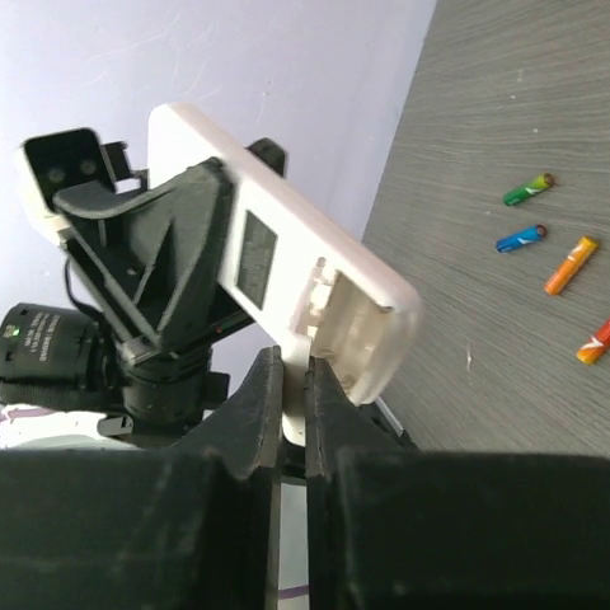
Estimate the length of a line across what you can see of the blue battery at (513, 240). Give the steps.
Real span ≈ 4.1 cm
Endpoints: (495, 247), (546, 229)
Span in pixels = √((546 − 495)² + (247 − 229)²) = 54 px
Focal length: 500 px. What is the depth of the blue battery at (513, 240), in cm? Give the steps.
Distance from the camera = focal length × real span / span in pixels = 500 × 4.1 / 54 = 38.0 cm
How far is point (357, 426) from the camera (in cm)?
9.0
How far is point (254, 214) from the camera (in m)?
0.158
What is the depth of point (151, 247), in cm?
19.9
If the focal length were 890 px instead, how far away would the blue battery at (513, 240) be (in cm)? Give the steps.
Distance from the camera = focal length × real span / span in pixels = 890 × 4.1 / 54 = 67.6 cm
